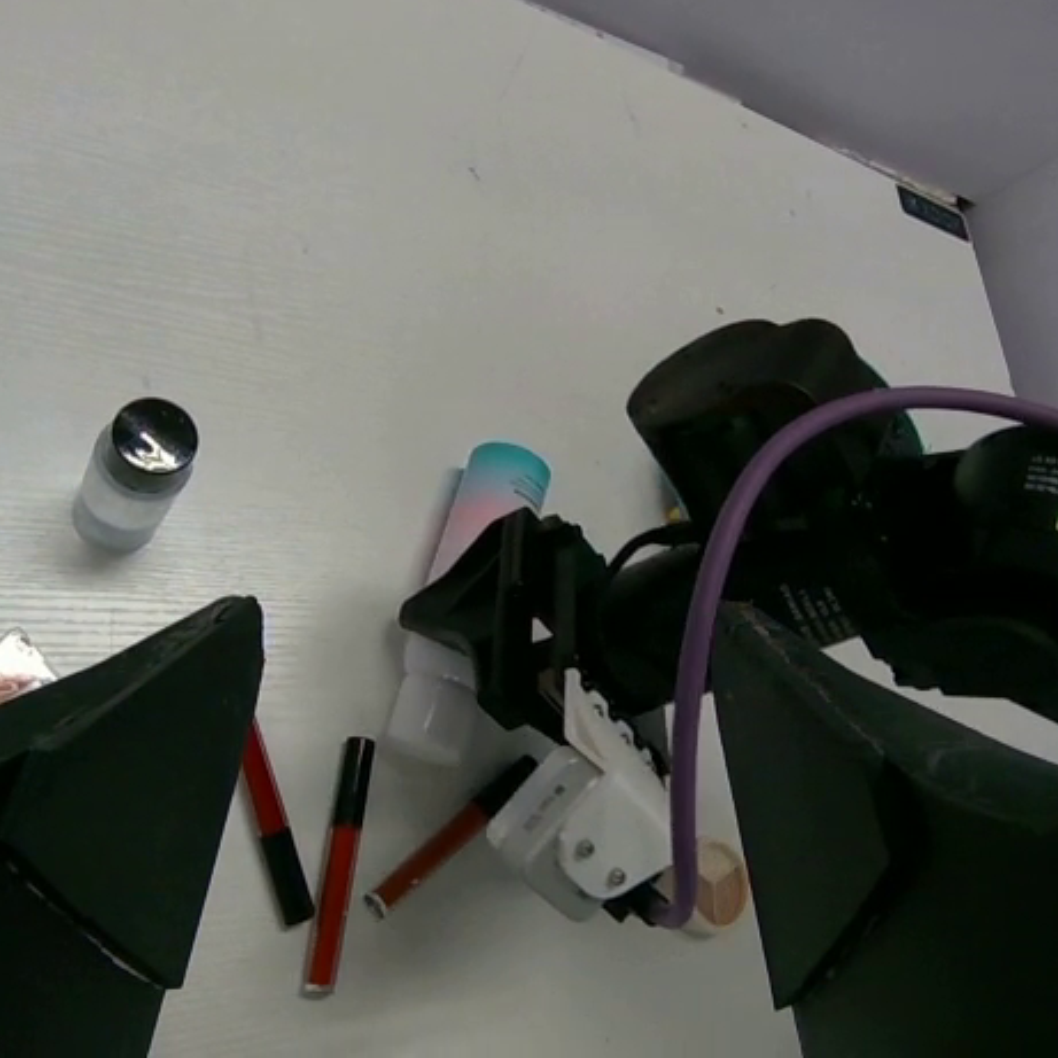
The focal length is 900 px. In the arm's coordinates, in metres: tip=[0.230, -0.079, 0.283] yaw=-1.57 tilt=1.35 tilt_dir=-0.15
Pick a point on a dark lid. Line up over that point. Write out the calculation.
Dark lid: at (136, 473)
Going straight down, the gripper lands at: (138, 787)
Error right in the image ≈ -0.033 m
Error up in the image ≈ 0.095 m
Image right, in the arm's axes = (cos(yaw), sin(yaw)) = (cos(-1.57), sin(-1.57)) = (0.001, -1.000)
Image up, in the arm's axes = (-sin(yaw), cos(yaw)) = (1.000, 0.001)
Move = error right × image right + error up × image up = -0.033 × (0.001, -1.000) + 0.095 × (1.000, 0.001) = (0.095, 0.033) m
Target = tip + move = (0.230, -0.079) + (0.095, 0.033) = (0.325, -0.046) m
Distance to move = √(0.095² + 0.033²) = 0.101 m
Lined up to begin with (within 0.02 m)? 0.101 ≥ 0.02, so no
